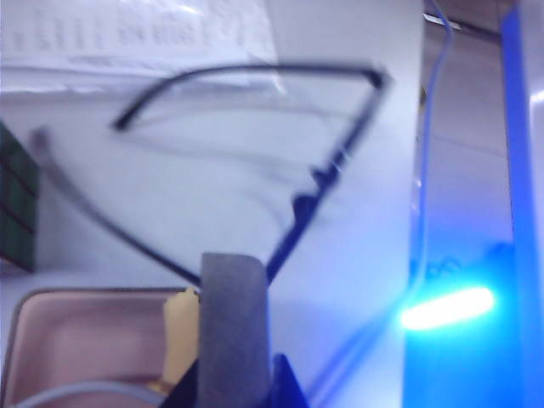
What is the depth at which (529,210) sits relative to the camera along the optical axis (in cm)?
26.4

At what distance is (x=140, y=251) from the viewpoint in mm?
199

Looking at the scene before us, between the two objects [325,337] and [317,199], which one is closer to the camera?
[325,337]

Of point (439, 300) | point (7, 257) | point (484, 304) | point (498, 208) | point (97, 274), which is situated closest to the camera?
point (7, 257)

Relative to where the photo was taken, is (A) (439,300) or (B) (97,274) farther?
(A) (439,300)

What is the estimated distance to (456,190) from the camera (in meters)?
1.021

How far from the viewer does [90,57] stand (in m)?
0.224

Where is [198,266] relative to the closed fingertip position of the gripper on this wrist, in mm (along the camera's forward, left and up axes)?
(107, 33, 6)

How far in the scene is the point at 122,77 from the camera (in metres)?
0.226

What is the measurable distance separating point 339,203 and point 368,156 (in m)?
0.040

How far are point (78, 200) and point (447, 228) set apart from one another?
37.07 inches

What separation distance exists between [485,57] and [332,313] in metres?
1.280

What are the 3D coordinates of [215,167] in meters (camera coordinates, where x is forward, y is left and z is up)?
(0.223, 0.037, 0.022)

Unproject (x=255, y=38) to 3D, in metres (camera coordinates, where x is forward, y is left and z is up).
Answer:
(0.256, 0.016, 0.110)

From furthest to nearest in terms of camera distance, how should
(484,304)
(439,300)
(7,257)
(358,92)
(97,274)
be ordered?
(439,300) > (484,304) > (358,92) > (97,274) > (7,257)

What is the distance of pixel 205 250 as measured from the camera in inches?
8.10

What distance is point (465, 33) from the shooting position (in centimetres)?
122.2

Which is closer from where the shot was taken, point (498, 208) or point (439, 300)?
point (439, 300)

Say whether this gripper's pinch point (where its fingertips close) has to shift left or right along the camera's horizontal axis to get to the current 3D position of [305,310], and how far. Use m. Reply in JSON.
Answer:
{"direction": "right", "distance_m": 0.023}

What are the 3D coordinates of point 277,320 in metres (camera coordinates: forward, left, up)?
(0.201, 0.001, -0.060)

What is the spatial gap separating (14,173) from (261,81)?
0.479 feet

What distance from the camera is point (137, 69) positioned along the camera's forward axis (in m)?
0.228

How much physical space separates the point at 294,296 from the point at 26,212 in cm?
13.6

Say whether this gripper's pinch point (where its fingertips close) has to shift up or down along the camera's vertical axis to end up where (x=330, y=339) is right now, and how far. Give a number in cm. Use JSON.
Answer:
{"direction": "down", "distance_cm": 3.3}

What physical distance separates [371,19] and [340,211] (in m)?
0.157

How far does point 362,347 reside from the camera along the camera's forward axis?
205 millimetres

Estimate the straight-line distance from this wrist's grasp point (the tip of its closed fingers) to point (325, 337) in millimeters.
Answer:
118
